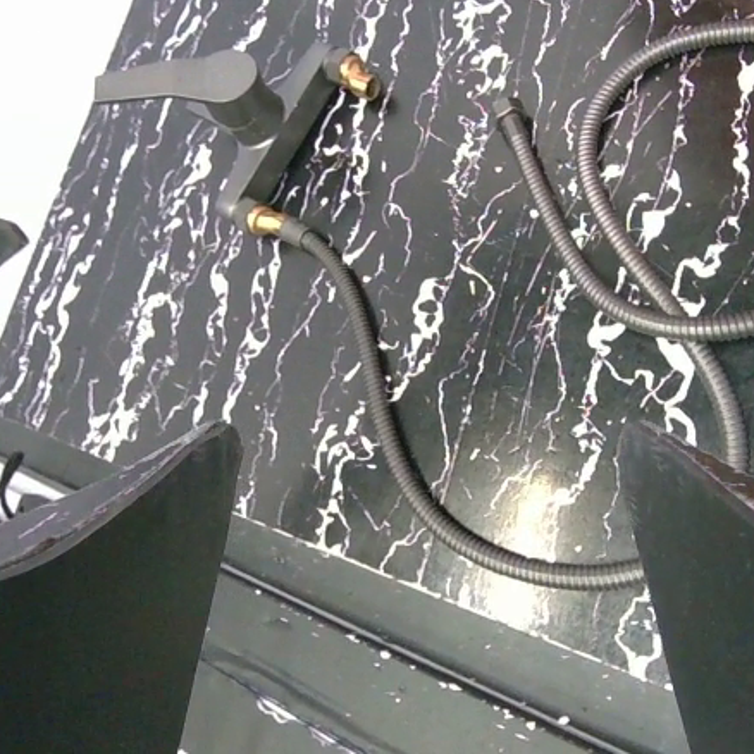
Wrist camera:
With the gripper as reference, the ribbed hose at (618,574) sits to the right.
Projected onto the approach axis, the distance from the fingertips to the ribbed hose at (618,574) comes to 2.3 inches.
